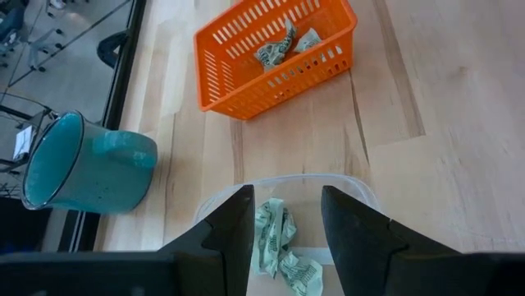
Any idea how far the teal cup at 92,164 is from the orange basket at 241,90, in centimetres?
about 17.5 cm
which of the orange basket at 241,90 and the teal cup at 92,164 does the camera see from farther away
the teal cup
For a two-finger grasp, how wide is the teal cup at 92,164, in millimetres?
about 92 mm
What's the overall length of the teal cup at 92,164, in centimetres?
about 13.5 cm
